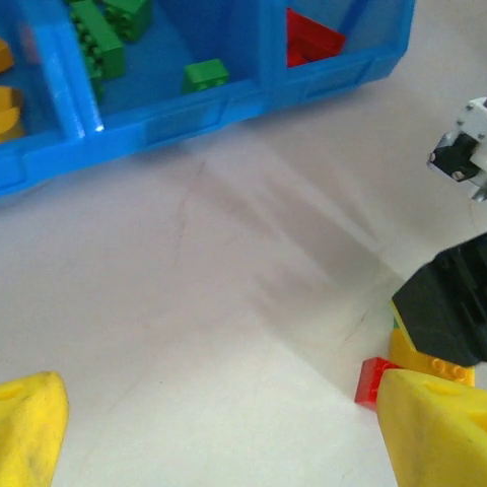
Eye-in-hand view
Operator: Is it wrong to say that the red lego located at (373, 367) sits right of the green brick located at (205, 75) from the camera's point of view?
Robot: no
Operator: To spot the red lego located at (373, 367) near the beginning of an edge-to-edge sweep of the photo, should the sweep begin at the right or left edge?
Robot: right
